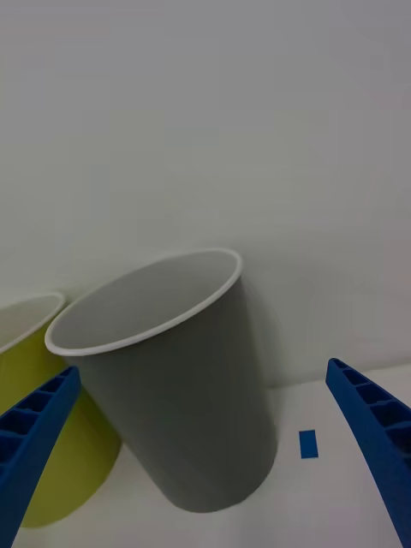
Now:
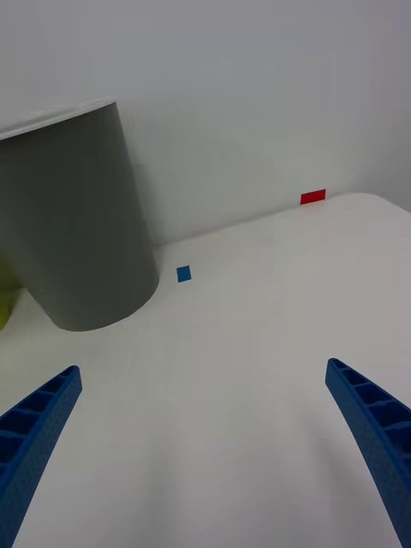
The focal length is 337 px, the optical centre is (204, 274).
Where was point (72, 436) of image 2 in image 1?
out of view
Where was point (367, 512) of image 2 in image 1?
out of view
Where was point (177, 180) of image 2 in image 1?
[303, 321]
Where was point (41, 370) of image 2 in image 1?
out of view
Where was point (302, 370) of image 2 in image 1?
out of view
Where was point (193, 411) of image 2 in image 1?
out of view
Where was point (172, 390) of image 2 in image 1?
out of view
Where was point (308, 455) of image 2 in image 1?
out of view
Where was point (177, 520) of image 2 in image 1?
out of view
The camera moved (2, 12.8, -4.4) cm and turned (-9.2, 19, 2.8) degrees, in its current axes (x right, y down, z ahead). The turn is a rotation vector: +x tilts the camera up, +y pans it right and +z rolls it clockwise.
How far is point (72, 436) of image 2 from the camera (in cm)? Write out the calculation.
Match in image 1: out of view, so can't triangulate
Depth by eye ≈ 29.2 cm
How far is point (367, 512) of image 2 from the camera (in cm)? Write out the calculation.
Match in image 1: out of view, so can't triangulate
Depth by eye ≈ 20.2 cm
